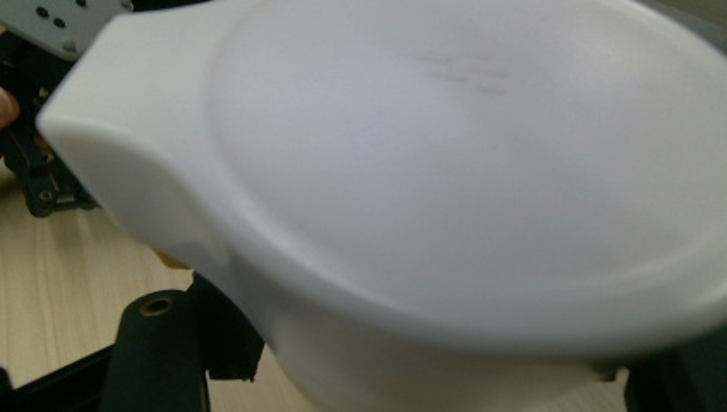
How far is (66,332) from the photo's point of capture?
20.9cm

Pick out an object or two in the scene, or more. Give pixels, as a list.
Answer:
- white lid (446,172)

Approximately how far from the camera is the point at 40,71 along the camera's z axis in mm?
199

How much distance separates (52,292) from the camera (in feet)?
0.732

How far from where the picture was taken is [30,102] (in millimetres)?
207

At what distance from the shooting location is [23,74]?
0.653 feet

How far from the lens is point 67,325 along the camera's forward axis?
0.211 m
